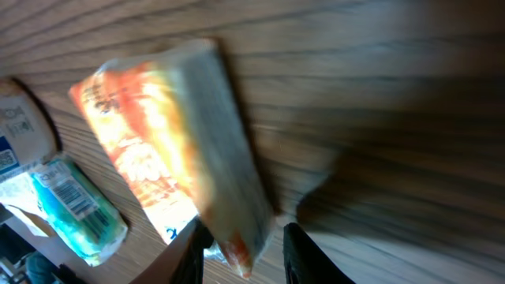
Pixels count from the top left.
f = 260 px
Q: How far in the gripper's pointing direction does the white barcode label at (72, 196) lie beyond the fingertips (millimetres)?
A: 73
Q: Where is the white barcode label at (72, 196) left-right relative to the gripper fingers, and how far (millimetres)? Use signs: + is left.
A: 125
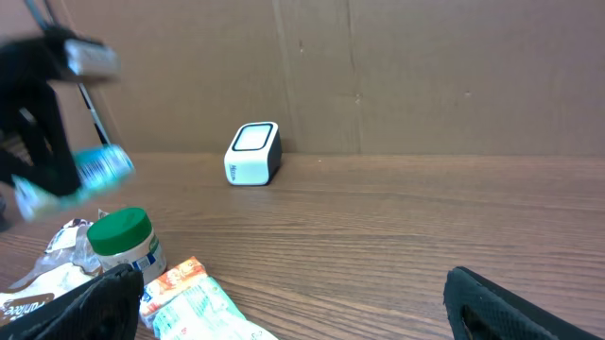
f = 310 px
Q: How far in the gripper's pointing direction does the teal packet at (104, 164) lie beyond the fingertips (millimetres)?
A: 134
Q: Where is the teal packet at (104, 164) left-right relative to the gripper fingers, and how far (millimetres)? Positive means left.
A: 146
